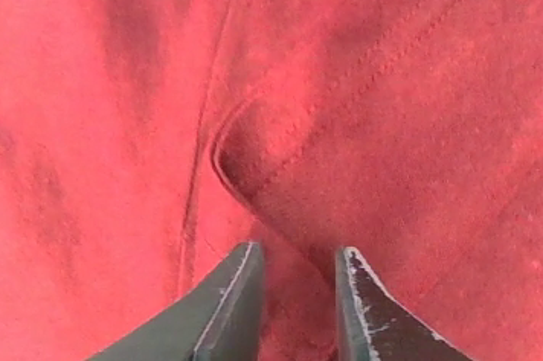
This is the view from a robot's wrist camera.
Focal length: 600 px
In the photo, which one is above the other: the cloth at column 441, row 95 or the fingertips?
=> the cloth at column 441, row 95
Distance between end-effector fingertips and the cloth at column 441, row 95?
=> 0.058 meters
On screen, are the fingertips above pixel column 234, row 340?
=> yes
